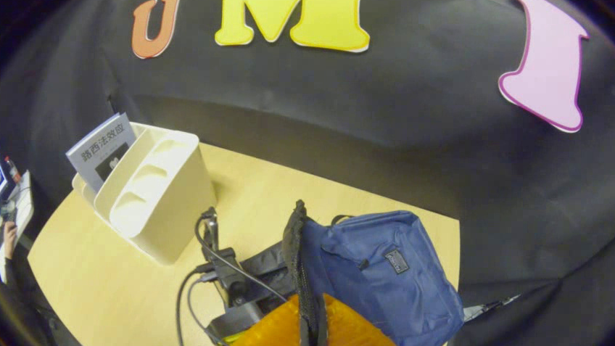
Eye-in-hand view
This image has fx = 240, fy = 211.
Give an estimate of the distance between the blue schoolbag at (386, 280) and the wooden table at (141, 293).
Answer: 0.481 m
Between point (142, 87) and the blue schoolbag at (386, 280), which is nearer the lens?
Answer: the blue schoolbag at (386, 280)
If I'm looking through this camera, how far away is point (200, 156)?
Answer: 0.397 m
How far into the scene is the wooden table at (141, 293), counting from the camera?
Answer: 0.313 m
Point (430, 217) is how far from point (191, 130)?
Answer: 0.669 m
